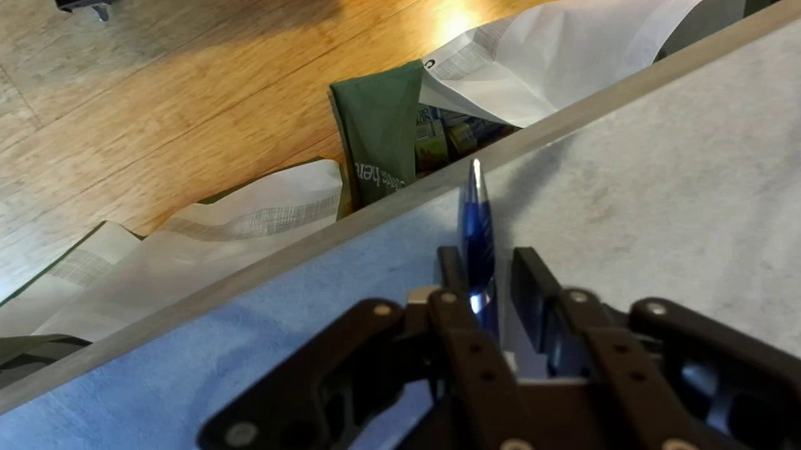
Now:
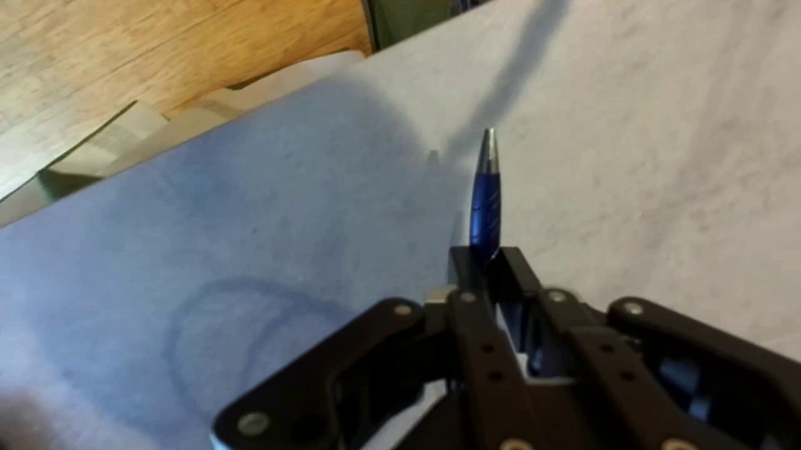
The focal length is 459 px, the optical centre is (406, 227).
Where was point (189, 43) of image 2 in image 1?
[161, 160]
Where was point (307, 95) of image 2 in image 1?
[244, 302]
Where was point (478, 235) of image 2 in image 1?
moved
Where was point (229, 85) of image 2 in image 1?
[202, 198]
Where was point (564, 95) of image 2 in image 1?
hidden
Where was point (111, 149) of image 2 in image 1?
[73, 276]
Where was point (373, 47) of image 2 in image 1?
[346, 152]
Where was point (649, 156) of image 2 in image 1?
hidden
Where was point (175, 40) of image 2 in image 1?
[147, 157]
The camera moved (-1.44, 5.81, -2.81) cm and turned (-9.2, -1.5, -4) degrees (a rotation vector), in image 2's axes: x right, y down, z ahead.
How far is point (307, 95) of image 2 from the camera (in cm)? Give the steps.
Match in image 1: (244, 302)
Lens distortion: small
Corrected for the turn = (244, 302) rotated by (9.2, 1.5, 4) degrees = (257, 217)
Disparity in y = 217 - 95 = 122 px
Pixels from centre = 217 - 227 = -10 px
Depth = (focal length · move down - pixels from centre · move ahead) / disparity = (459 · 5.81 - (-10) · (-2.81)) / 122 = (2666.79 - 28.1) / 122 = 2638.69 / 122 = 21.6 cm
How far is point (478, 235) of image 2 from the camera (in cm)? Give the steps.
Match in image 1: it moved, so can't triangulate
Estimated depth ≈ 17.2 cm
